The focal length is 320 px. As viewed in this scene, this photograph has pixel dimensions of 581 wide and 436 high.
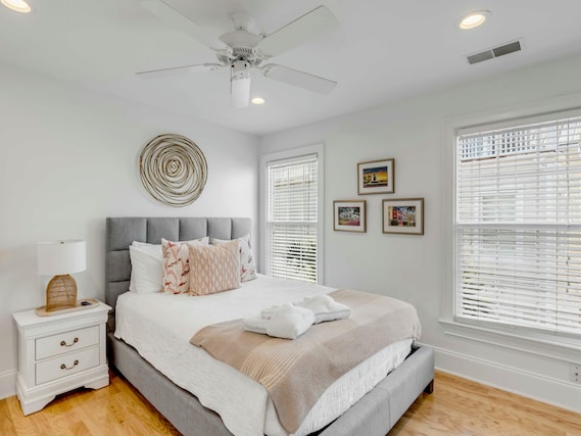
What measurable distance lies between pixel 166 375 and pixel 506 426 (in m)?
2.26

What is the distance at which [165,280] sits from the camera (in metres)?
2.72

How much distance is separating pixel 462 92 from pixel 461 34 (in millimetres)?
876

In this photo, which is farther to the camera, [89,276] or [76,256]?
[89,276]

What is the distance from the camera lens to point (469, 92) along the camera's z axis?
2.78 m

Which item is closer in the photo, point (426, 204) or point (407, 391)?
point (407, 391)

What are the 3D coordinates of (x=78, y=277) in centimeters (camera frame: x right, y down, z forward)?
(-187, 52, 274)

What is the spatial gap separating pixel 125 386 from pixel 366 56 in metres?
3.15

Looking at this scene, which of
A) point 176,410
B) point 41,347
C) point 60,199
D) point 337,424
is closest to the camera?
point 337,424

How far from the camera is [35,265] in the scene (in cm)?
248

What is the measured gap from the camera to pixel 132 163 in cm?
310

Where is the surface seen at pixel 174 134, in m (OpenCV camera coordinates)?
(-1.27, -0.91, 3.43)

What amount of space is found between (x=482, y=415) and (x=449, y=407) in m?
0.20

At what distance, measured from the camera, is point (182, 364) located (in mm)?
1896

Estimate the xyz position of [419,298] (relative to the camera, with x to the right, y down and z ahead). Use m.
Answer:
(1.20, 0.76, 3.05)

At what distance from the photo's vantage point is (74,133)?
2703 mm

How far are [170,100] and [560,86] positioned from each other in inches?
127

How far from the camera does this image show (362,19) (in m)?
1.87

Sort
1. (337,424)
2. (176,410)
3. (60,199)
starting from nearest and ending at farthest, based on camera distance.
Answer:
(337,424) < (176,410) < (60,199)

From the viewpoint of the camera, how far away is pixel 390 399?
1.90 meters

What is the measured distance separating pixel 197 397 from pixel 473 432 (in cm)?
176

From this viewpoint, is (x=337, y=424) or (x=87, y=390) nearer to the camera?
(x=337, y=424)

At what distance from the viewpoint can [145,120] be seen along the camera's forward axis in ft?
10.5
